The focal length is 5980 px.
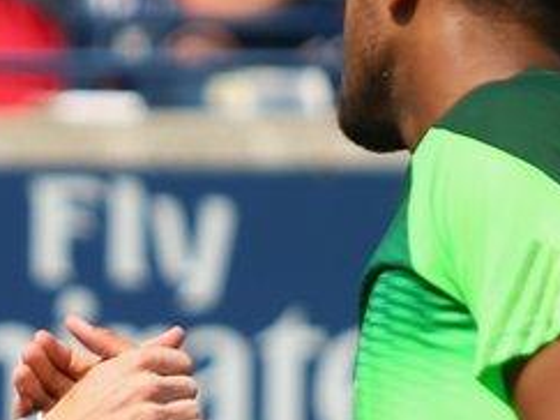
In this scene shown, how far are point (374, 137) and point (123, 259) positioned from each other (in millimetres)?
10041

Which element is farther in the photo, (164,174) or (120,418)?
(164,174)

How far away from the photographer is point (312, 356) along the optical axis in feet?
57.0

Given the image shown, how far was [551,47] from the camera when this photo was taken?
23.2 ft

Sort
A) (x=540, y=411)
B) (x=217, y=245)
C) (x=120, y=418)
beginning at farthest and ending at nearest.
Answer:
1. (x=217, y=245)
2. (x=120, y=418)
3. (x=540, y=411)

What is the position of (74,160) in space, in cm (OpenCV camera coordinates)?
(-60, -15, 1754)

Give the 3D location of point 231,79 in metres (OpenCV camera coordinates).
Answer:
(-0.15, -0.42, 19.13)

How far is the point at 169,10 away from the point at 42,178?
2459 mm

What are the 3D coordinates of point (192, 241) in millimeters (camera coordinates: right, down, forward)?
(-255, 91, 17389)

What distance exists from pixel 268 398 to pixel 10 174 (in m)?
1.02

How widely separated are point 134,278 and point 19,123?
0.68 meters

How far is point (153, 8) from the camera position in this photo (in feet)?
67.0

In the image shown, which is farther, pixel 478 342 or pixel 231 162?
pixel 231 162

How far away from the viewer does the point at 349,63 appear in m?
7.34

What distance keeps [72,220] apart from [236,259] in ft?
1.61

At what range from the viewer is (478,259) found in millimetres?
6559

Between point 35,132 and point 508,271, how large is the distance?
37.0ft

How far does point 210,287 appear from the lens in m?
17.4

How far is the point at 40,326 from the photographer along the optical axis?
57.0ft

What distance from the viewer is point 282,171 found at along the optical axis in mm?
17660

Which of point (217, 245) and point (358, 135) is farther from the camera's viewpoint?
point (217, 245)

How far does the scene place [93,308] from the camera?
17335 millimetres

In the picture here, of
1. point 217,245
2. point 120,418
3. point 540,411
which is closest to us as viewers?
point 540,411
